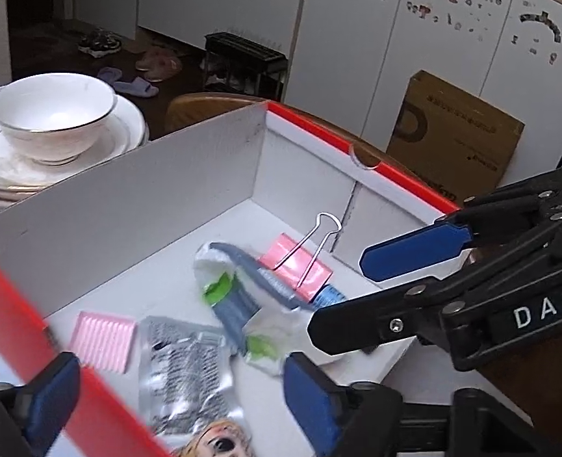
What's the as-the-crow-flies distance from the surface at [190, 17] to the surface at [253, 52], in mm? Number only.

515

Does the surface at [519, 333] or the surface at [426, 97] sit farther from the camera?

surface at [426, 97]

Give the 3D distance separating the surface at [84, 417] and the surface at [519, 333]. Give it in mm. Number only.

199

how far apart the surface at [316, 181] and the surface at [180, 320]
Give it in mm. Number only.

170

